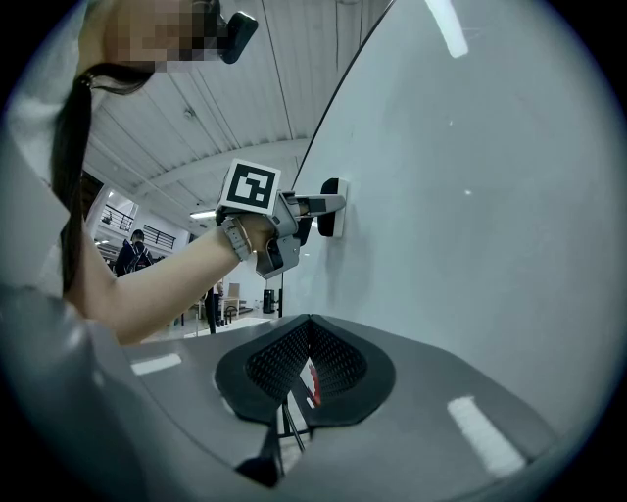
I want to know how far the eraser @ 328,225 is from the camera. Reply in plain English.
The eraser @ 328,225 is at a depth of 0.254 metres.
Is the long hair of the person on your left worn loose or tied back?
Tied back
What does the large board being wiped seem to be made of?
It seems to be a smooth, glossy whiteboard material, such as coated metal or plastic.
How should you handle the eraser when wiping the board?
Grip it firmly by its back and keep its wiping face flat against the board with light, even pressure.
